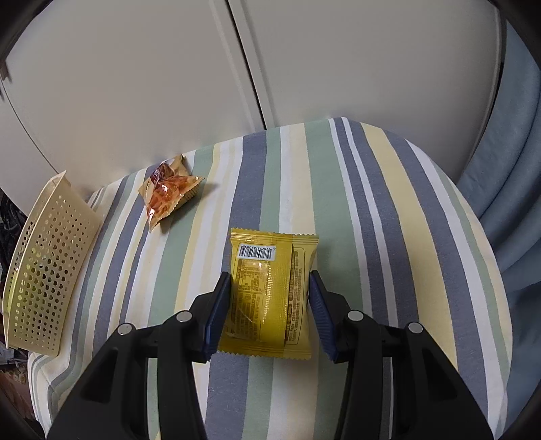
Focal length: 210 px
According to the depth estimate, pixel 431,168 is 7.0 inches from the camera.
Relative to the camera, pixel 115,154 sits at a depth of 10.5 inches.
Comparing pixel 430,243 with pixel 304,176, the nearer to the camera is pixel 430,243.
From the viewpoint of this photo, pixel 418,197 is 6.5 inches away.
